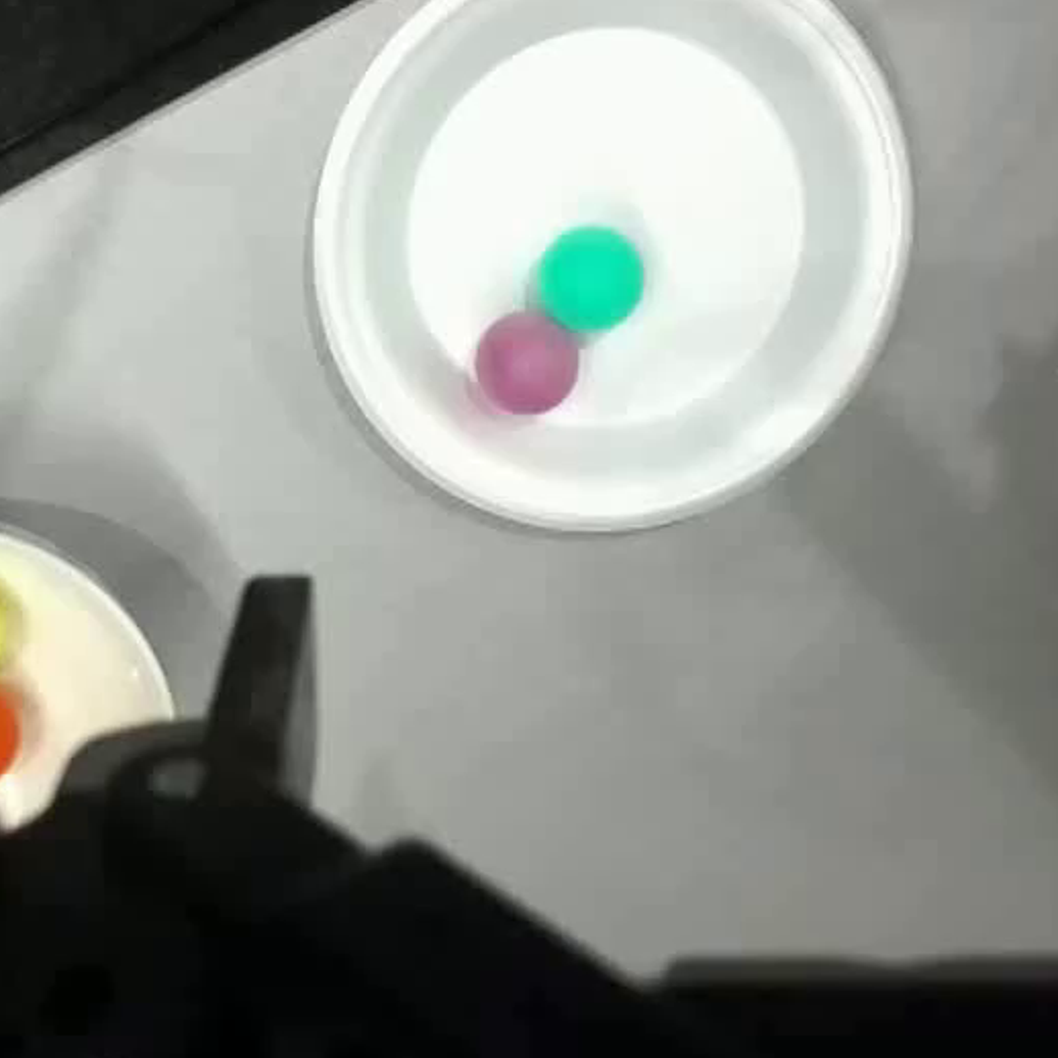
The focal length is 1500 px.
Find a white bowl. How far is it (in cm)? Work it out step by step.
Position in the image: (628, 86)
Edge pixels: (313, 230), (909, 230)
Span in the image = 909 - 313 = 596 px
True span ≈ 22.1 cm
Distance from the camera = focal length × true span / span in the image = 1500 × 22.1 / 596 = 55.6 cm
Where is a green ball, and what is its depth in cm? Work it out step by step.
Position in the image: (591, 264)
Edge pixels: (552, 317), (629, 241)
Span in the image = √((629 - 552)² + (317 - 241)²) = 108 px
True span ≈ 3.9 cm
Distance from the camera = focal length × true span / span in the image = 1500 × 3.9 / 108 = 54.2 cm
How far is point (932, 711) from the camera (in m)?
0.65
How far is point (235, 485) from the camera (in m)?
0.59
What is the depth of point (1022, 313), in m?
0.60
